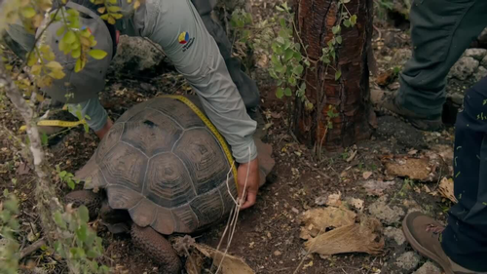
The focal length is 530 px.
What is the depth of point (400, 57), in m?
4.117
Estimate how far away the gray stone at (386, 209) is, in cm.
289.5
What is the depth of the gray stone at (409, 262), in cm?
269.7
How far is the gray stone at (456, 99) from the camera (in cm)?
357.8
